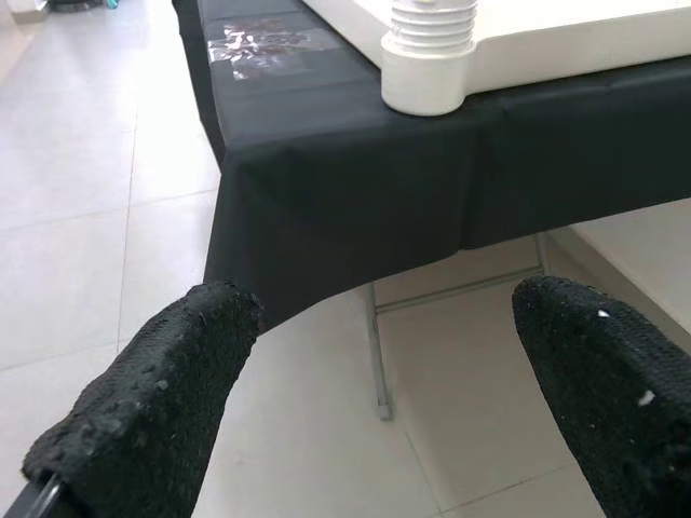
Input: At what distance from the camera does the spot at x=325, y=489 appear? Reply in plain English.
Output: Looks like 79 cm.
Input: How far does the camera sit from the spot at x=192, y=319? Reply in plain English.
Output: 8 cm or so.
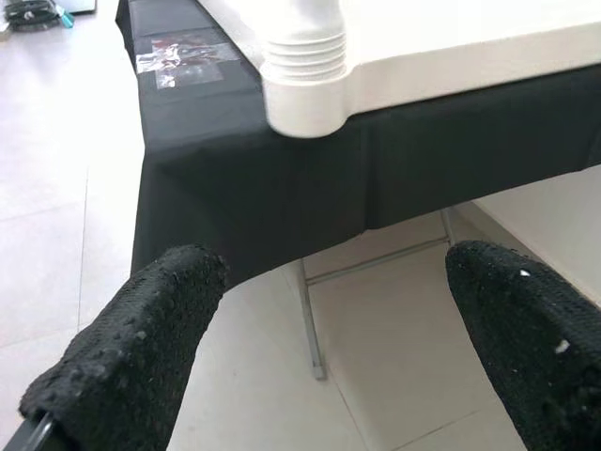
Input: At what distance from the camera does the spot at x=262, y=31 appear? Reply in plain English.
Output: Looks like 23 cm.
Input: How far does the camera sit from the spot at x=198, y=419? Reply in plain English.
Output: 81 cm or so.
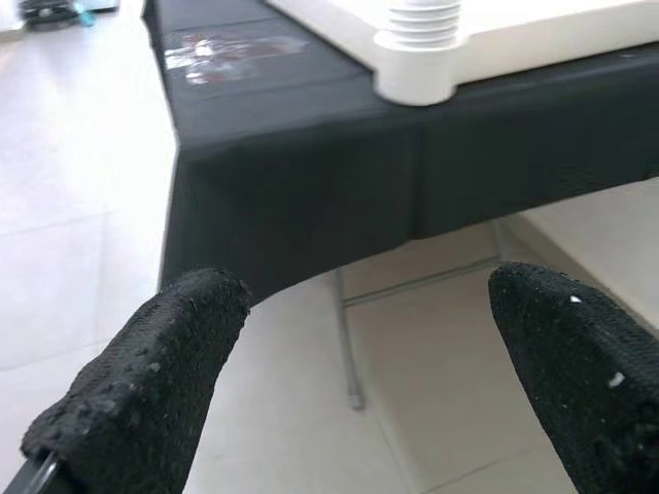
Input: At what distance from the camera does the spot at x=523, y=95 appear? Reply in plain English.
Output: Looks like 29 cm.
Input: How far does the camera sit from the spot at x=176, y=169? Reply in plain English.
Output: 25 cm or so.
